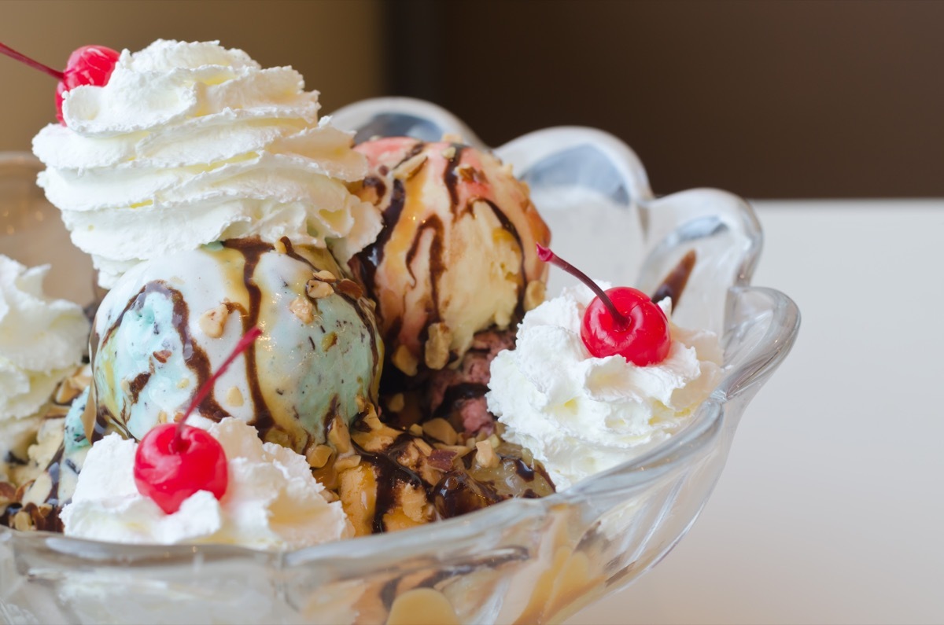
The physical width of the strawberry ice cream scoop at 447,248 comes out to 5.4 cm.
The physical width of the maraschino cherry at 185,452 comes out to 1.6 cm.
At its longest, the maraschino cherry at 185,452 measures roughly 3.6 cm.
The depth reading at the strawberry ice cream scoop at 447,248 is 34.0 cm.
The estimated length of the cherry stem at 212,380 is 2.7 cm.
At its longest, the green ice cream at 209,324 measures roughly 6.0 cm.
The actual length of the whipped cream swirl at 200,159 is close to 7.6 cm.
